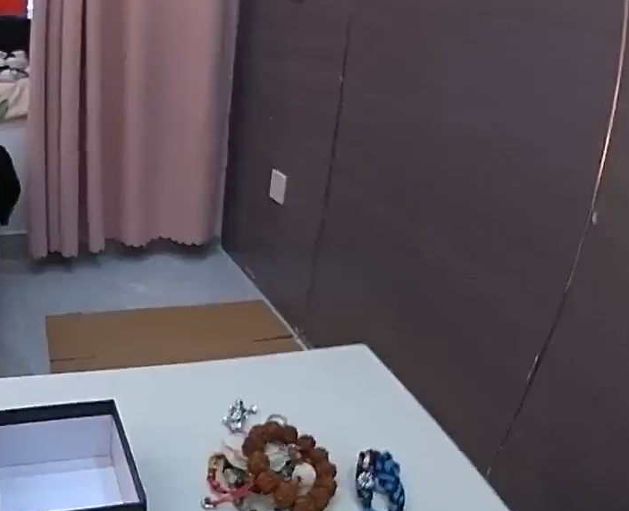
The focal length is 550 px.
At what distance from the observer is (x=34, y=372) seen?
1.198 metres

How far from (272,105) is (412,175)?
0.696 meters

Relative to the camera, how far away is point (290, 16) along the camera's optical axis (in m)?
1.533

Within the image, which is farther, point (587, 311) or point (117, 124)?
point (117, 124)

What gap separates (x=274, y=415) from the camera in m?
0.515

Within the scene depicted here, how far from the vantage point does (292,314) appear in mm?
1605

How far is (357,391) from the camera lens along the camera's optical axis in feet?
1.894

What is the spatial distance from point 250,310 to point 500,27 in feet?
3.711

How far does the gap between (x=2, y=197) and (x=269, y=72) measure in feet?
2.907

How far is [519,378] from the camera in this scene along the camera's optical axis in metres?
0.872

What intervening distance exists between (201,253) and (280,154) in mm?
595

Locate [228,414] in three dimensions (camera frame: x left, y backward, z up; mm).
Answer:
(80, -501, -150)

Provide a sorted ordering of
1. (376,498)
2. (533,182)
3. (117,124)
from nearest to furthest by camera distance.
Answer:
(376,498)
(533,182)
(117,124)

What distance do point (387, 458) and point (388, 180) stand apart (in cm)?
82.0

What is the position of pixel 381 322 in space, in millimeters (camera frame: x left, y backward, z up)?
(-150, -1227, -143)

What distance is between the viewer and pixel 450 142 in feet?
3.352

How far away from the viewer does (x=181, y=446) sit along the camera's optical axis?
1.469 feet

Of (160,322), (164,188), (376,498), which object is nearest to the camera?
(376,498)

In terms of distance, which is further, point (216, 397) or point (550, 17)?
point (550, 17)

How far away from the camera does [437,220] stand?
41.83 inches

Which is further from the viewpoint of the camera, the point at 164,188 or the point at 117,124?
the point at 164,188

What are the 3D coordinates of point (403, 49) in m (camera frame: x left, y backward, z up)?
(-0.208, -1.115, 0.441)

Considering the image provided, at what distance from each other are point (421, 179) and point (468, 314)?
0.939ft
